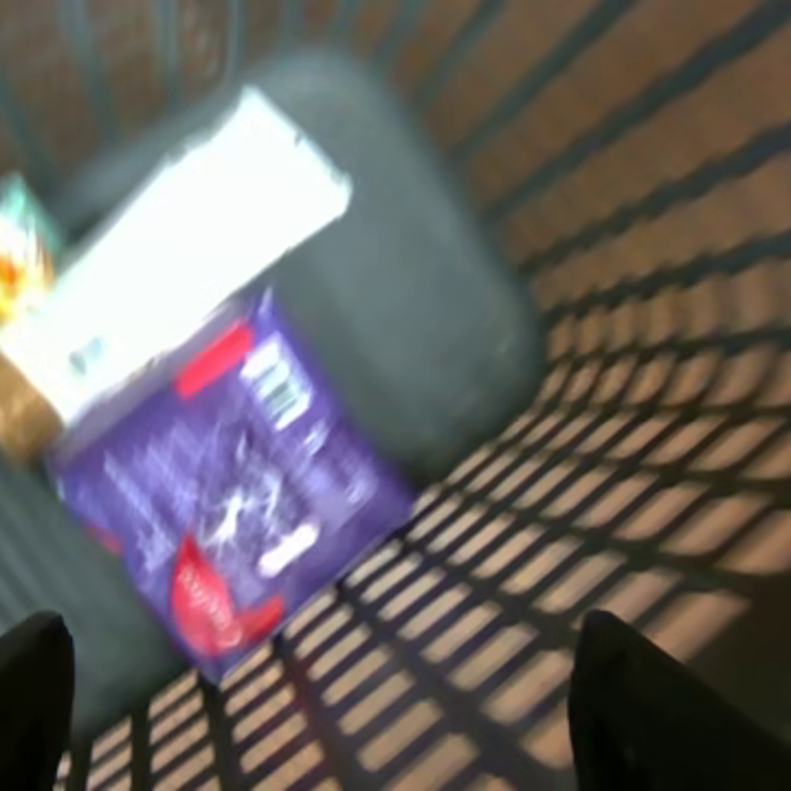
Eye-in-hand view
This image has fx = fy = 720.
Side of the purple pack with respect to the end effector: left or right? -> left
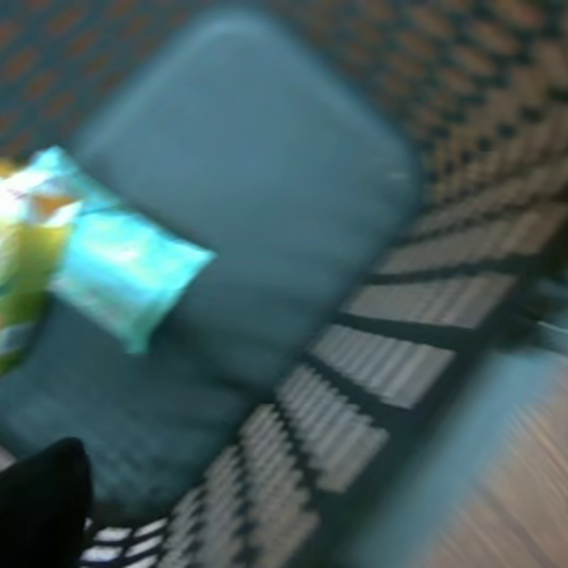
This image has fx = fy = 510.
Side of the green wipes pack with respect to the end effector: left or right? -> left
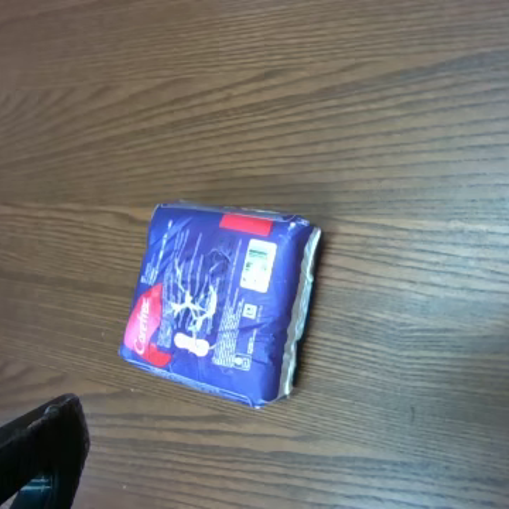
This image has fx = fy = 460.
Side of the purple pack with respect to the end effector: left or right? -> left
